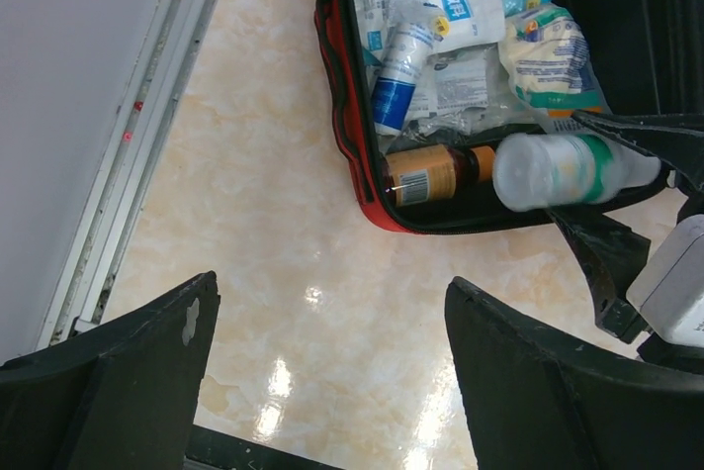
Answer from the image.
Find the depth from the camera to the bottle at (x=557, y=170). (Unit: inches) It's about 9.9 in away.
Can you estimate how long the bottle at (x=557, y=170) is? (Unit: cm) My estimate is 10.5 cm.
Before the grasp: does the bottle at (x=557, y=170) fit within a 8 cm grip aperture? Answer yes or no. yes
